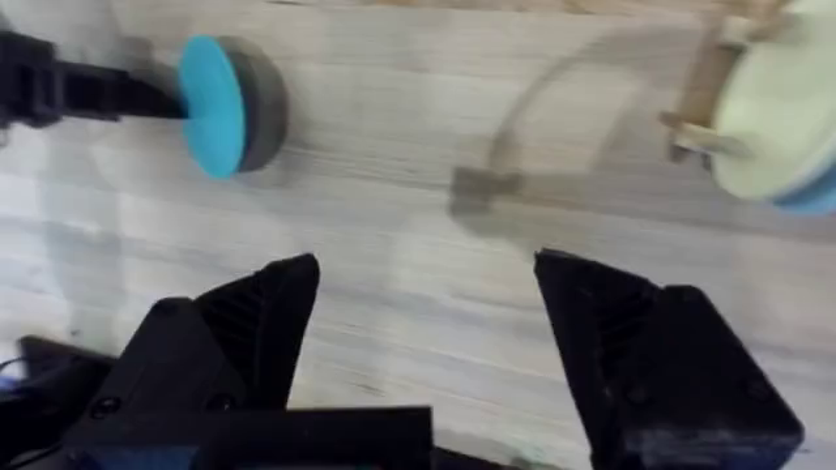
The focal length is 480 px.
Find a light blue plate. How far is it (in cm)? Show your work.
Pixel: (210, 89)
Opposite edges: (206, 37), (219, 176)
Size in pixels = sqrt((219 - 206)**2 + (176 - 37)**2) = 140 px
Real size ~ 11.6 cm
Depth = focal length * real size / size in pixels = 480 * 11.6 / 140 = 39.8 cm
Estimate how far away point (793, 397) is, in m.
0.353
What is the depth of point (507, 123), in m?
0.362
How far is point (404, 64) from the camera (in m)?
0.371
